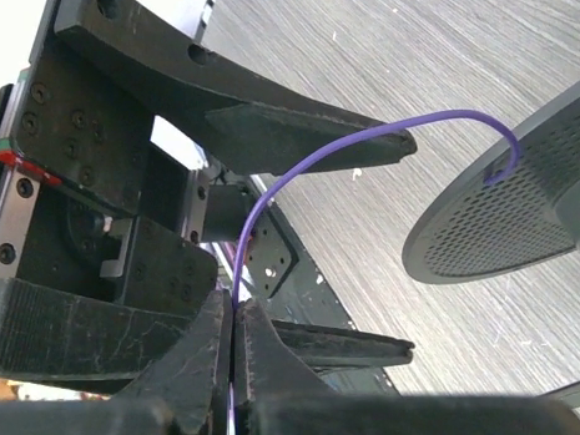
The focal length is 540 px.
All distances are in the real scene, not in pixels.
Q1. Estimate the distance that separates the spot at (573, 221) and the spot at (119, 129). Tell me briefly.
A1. About 6.2 in apart.

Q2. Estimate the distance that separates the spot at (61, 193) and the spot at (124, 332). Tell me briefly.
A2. About 2.0 in apart.

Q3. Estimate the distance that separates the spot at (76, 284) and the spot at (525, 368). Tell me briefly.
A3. About 11.7 in apart.

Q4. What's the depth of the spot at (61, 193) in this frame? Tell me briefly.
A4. 6.3 in.

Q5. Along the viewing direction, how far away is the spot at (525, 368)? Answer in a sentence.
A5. The spot at (525, 368) sits about 13.9 in away.

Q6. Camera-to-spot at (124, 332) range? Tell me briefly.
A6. 5.6 in, roughly.

